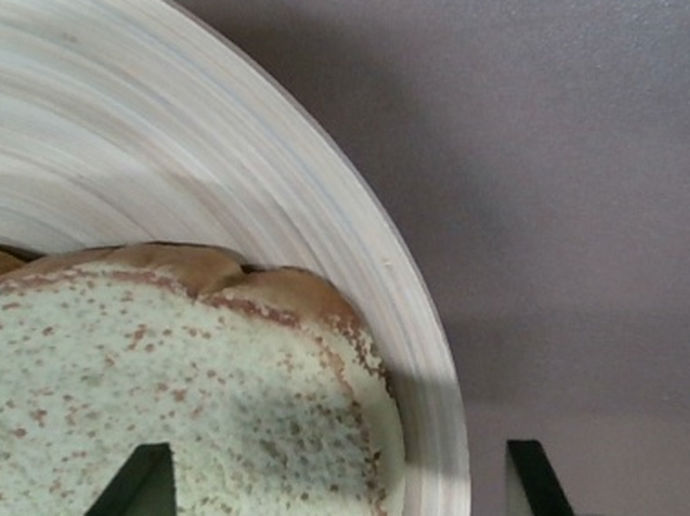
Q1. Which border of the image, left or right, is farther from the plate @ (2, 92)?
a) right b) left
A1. a)

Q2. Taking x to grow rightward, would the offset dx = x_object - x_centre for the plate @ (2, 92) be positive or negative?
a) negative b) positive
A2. a)

